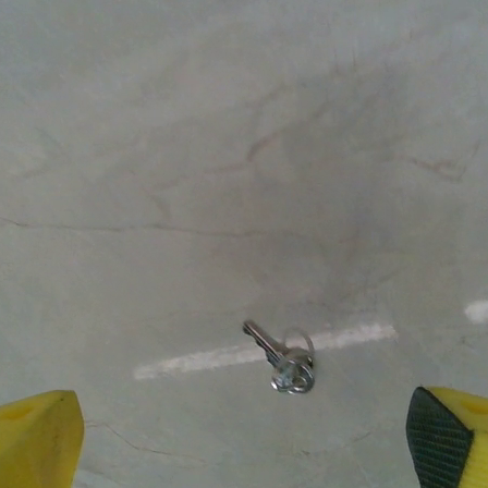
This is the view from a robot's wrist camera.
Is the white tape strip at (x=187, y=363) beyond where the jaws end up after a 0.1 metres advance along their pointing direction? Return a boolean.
false
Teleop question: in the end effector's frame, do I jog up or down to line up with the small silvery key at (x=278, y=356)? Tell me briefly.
You'd move down.
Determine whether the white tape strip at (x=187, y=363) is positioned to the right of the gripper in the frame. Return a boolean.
false
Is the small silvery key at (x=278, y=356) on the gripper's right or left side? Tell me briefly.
The small silvery key at (x=278, y=356)? right.
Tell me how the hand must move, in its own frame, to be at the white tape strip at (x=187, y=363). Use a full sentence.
The gripper should go 0.019 metres to the left, 0.030 metres down and 0.050 metres forward.
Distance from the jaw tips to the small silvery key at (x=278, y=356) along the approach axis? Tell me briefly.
Estimated 0.044 metres.
